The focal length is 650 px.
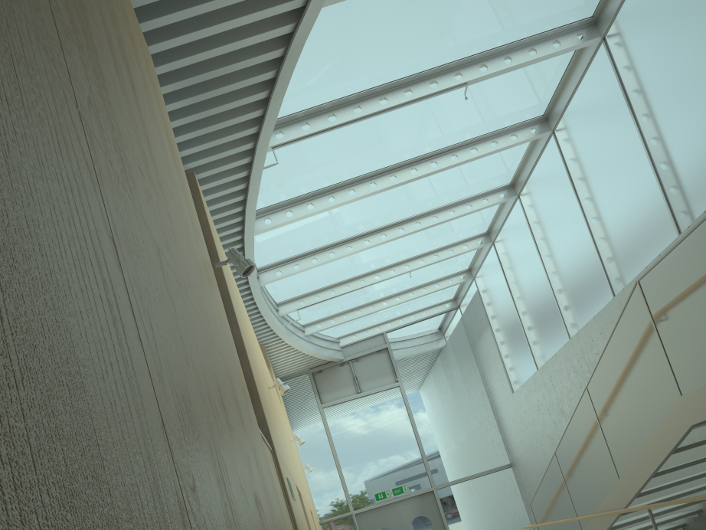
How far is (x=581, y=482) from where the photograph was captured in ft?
23.5

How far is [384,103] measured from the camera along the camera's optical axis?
8.26 metres

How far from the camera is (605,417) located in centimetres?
634

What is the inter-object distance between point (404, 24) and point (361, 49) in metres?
0.47

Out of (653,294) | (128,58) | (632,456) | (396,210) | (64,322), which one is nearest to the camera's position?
(64,322)

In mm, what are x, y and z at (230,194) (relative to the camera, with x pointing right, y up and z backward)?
(-1358, 729, -7790)

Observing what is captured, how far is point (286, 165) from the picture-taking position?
8.59 metres

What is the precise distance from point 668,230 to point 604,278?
1.62m

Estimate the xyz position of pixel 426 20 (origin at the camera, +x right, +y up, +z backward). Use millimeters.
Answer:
(728, 2270, -7353)

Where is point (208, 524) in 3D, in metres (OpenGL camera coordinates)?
(-0.25, -0.43, -1.05)

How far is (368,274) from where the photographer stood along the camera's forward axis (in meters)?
12.7

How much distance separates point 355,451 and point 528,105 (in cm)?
832

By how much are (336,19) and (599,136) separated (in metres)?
3.77

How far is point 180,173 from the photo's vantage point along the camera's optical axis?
3352 mm

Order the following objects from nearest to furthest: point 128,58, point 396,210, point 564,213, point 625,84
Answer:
point 128,58, point 625,84, point 564,213, point 396,210

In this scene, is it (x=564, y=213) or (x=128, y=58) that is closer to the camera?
(x=128, y=58)

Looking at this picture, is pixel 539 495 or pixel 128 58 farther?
pixel 539 495

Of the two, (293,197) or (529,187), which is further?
(529,187)

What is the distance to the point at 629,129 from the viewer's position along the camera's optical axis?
8.14 meters

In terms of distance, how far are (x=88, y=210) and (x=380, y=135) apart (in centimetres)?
798

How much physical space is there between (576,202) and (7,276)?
31.7 ft

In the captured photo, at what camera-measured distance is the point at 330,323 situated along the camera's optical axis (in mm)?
14134

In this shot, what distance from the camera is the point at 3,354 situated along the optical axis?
0.50 metres
